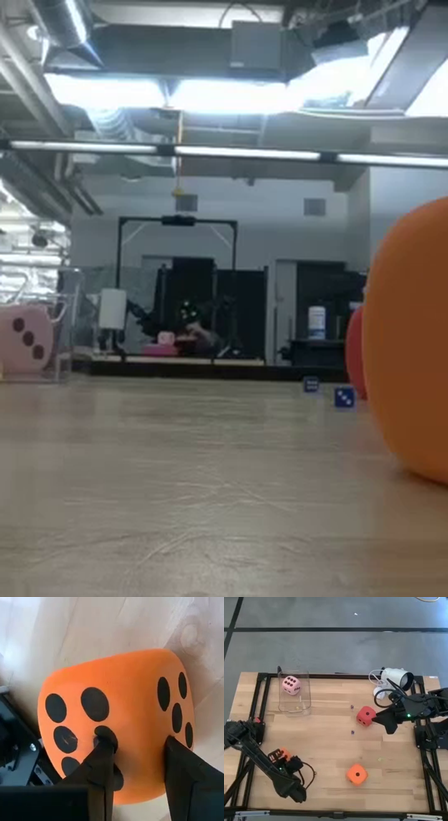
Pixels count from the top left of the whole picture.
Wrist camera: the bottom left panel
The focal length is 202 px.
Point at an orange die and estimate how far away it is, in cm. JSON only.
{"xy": [117, 715], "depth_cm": 9.4}
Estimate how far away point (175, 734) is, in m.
0.114
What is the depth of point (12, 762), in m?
0.273
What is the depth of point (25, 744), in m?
0.260
